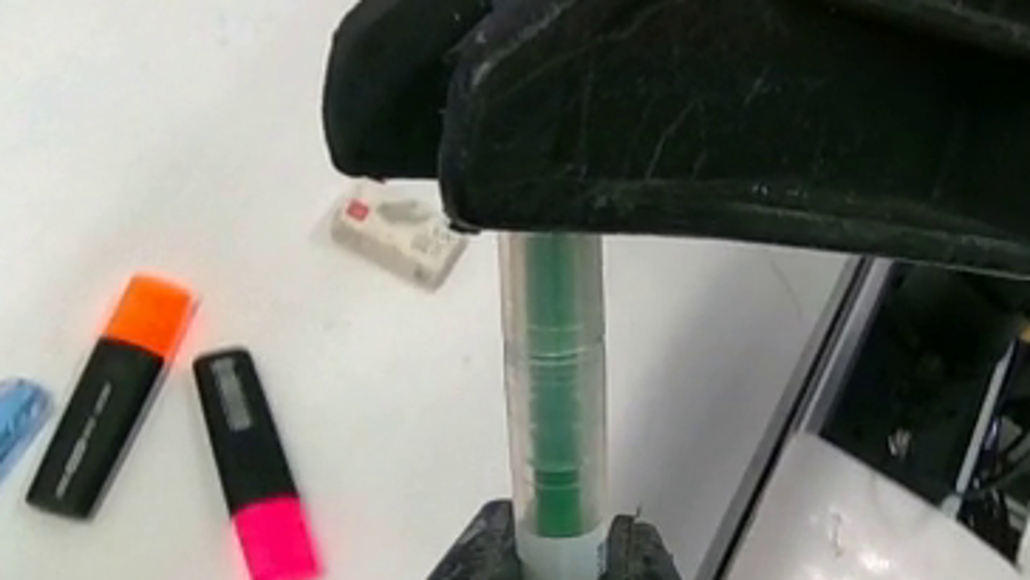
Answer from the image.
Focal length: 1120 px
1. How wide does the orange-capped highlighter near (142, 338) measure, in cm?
2.8 cm or so.
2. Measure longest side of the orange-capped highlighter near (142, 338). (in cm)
Looks like 10.4 cm.
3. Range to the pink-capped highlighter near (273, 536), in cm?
It's roughly 42.6 cm from the lens.
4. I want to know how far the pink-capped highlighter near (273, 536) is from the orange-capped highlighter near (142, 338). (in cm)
10.1 cm
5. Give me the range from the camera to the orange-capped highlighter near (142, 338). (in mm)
448 mm, roughly.
